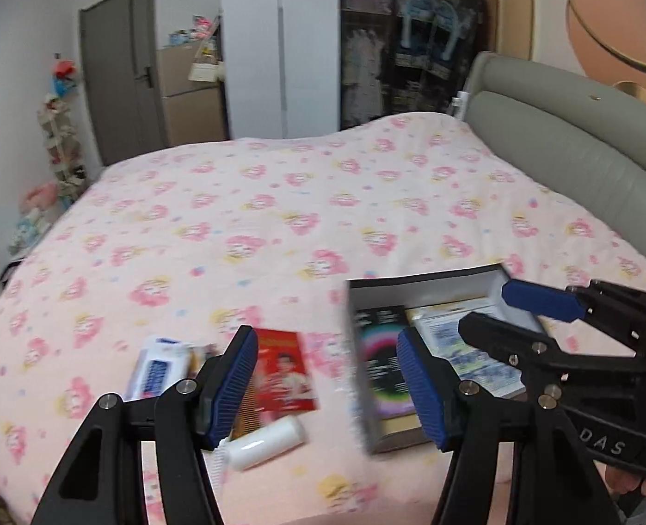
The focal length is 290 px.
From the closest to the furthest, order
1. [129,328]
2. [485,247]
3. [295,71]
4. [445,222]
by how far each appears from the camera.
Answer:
1. [129,328]
2. [485,247]
3. [445,222]
4. [295,71]

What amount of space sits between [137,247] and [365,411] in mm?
647

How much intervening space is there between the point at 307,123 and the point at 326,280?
5.441 ft

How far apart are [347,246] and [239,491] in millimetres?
513

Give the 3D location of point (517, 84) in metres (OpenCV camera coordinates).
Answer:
(0.876, -0.796, 0.866)

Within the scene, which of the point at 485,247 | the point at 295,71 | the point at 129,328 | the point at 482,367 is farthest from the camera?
the point at 295,71

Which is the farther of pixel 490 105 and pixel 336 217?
pixel 490 105

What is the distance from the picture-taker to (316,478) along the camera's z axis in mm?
286

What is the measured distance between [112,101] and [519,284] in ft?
10.048

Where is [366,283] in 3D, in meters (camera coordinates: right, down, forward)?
(0.067, 0.032, 0.428)

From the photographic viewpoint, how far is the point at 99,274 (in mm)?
531

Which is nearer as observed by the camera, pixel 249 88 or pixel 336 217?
pixel 336 217

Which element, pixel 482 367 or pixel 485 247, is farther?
pixel 485 247

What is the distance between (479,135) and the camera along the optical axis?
112.0cm

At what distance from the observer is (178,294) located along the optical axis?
1.693 feet

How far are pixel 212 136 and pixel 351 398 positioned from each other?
81.16 inches

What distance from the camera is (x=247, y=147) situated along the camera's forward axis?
102.7 cm

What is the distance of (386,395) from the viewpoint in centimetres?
34.6

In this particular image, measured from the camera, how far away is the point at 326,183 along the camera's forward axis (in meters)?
0.857

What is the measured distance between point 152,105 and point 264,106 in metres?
1.184

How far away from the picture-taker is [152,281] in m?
0.533

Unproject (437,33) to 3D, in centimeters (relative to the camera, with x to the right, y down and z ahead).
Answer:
(82.7, -165.8, 143.8)

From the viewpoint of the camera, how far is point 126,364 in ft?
1.240
